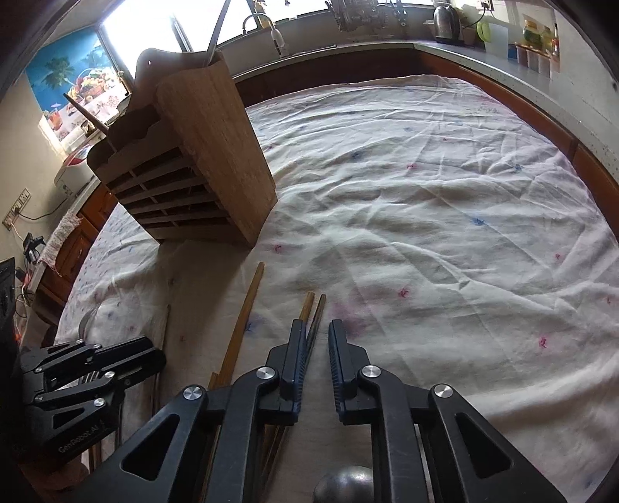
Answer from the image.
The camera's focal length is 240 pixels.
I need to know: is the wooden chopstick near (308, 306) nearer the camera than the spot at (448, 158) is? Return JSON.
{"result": true}
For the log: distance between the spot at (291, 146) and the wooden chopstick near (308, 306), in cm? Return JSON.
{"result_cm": 20.7}
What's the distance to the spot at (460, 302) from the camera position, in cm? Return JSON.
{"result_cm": 11.4}
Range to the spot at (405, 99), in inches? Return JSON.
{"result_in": 11.0}
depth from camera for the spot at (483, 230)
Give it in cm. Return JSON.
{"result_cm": 13.3}
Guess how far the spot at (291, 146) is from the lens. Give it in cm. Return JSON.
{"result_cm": 26.0}
